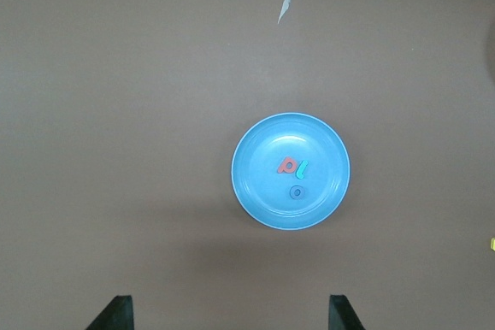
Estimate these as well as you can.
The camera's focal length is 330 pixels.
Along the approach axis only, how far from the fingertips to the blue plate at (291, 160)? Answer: 40.9 cm.
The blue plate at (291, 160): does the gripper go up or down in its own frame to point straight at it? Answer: Up.
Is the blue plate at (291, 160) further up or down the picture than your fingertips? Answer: Up.
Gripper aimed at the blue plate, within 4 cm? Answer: No.
